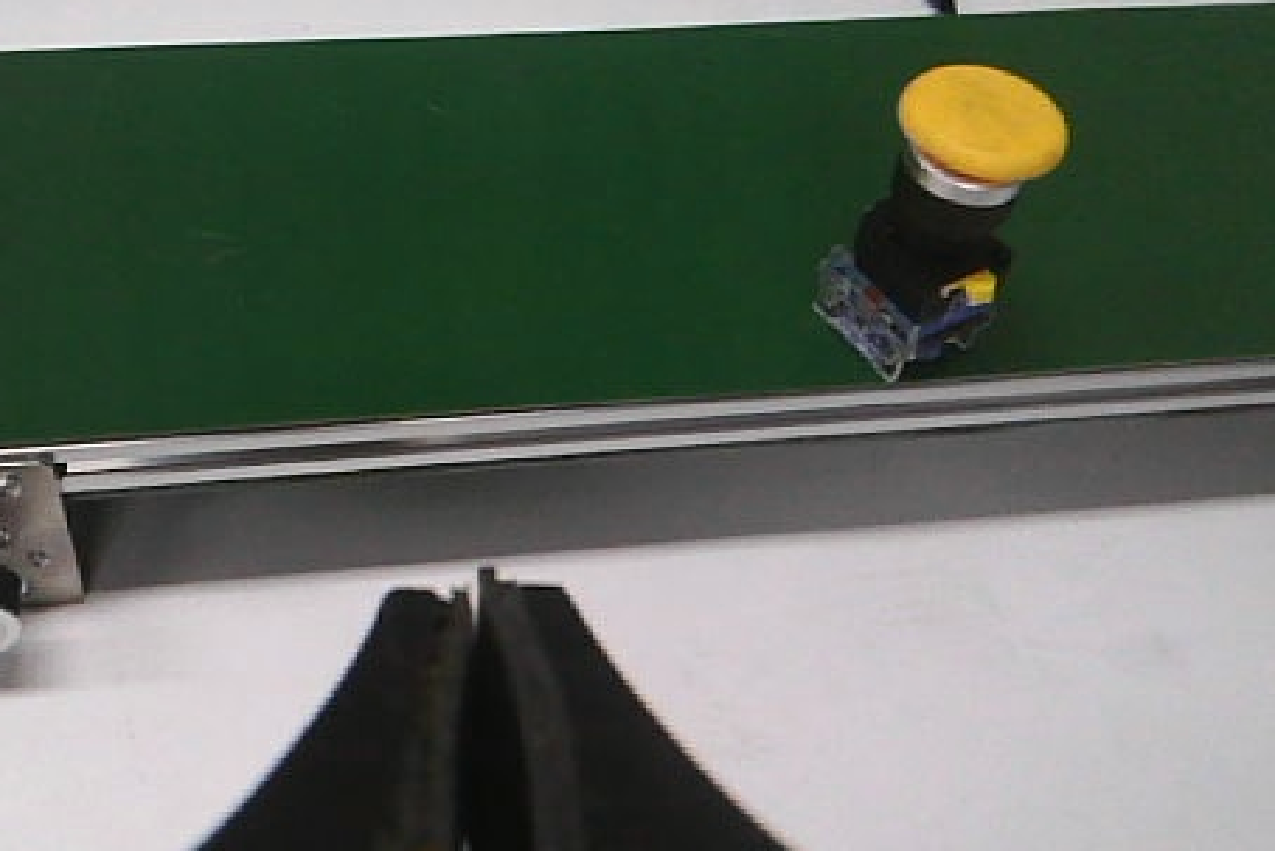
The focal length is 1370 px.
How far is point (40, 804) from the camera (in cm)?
34.9
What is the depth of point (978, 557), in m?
0.412
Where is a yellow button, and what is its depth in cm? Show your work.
Location: (981, 122)
Endpoints: (899, 102), (1065, 144)
Apparent span = sqrt((1065 - 899)^2 + (144 - 102)^2) = 171 px
Physical span: about 3.8 cm
Distance = focal length * physical span / apparent span = 1370 * 3.8 / 171 = 30.4 cm
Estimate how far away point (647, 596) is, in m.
0.398
